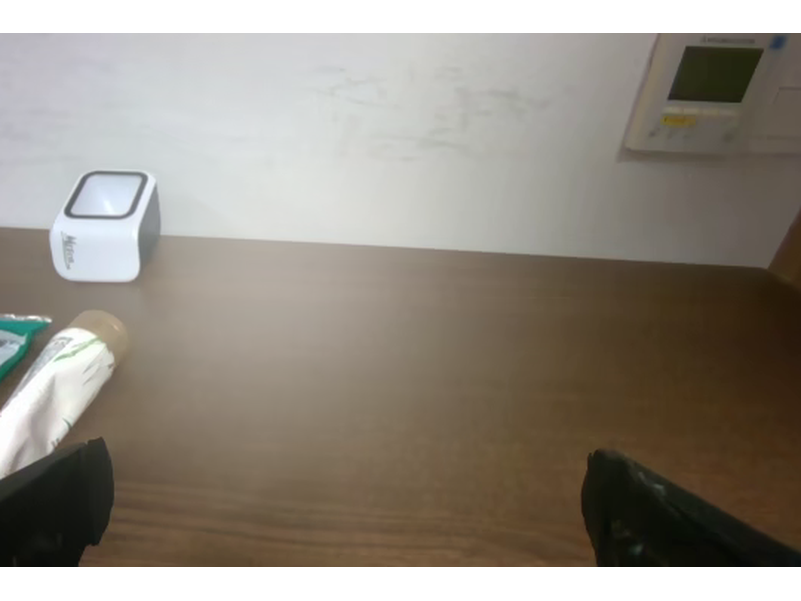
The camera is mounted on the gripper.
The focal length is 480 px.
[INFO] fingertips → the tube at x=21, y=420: 26.3 centimeters
